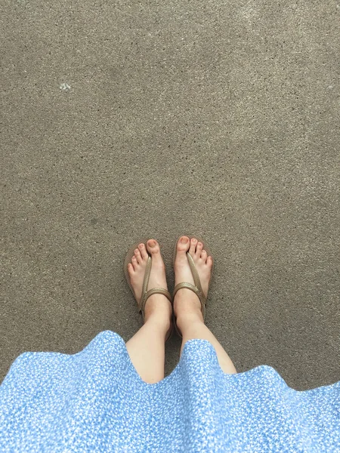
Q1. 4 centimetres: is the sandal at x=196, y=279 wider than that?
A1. Yep.

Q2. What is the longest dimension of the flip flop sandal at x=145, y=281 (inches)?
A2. 9.0 inches.

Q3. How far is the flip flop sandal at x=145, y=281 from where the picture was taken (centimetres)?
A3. 116.7 centimetres.

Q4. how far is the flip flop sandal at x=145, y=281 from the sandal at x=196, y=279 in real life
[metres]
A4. 0.114 metres.

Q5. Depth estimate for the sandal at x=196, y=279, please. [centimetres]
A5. 116.9 centimetres.

